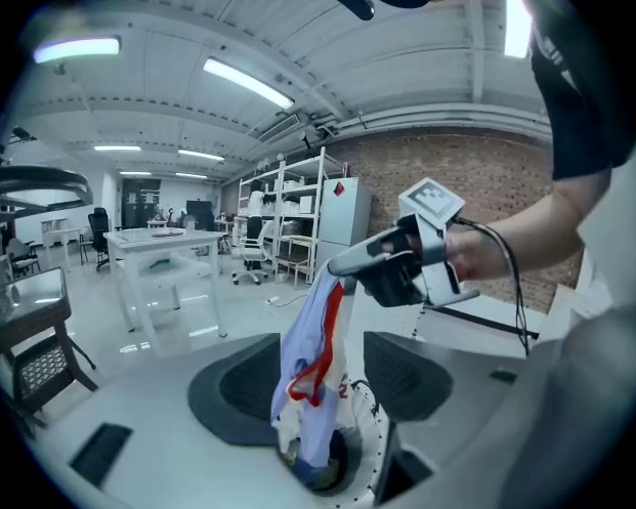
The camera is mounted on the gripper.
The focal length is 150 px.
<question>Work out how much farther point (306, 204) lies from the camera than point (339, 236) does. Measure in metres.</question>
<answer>0.33</answer>
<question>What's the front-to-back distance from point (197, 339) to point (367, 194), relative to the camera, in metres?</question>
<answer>1.13</answer>
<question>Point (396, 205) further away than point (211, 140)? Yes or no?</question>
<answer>no</answer>
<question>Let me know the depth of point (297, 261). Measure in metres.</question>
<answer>2.05</answer>
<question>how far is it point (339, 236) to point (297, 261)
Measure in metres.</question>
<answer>0.65</answer>
